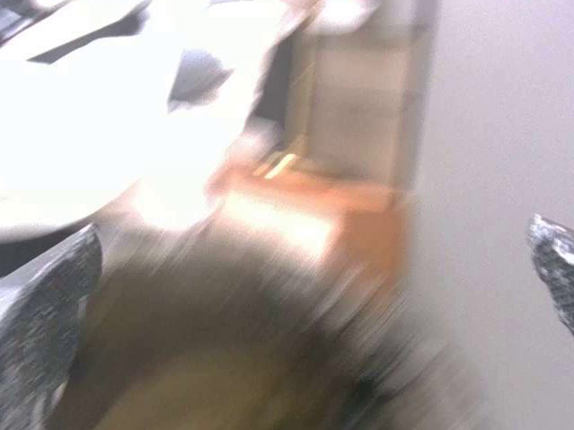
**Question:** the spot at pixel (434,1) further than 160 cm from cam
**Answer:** No.

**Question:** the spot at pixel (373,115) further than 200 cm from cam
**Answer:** No.

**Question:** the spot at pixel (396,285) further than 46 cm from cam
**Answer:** Yes.

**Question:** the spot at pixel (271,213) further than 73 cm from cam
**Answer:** Yes.

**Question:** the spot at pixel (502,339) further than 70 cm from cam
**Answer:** Yes.

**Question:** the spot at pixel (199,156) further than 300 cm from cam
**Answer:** No.

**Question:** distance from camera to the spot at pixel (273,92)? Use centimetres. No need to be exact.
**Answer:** Around 142 cm.

